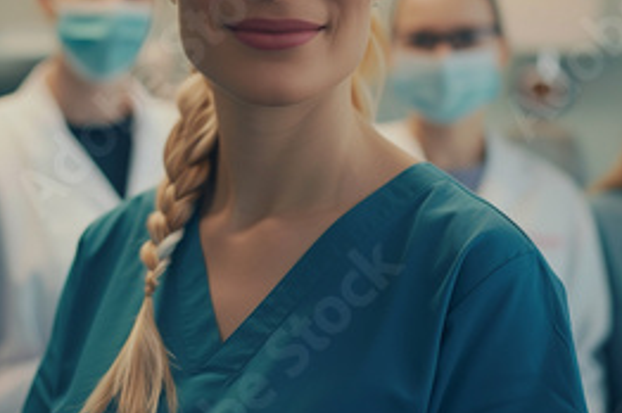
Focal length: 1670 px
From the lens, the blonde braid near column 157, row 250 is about 60.5 inches away.
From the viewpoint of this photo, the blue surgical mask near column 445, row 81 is 94.2 inches away.
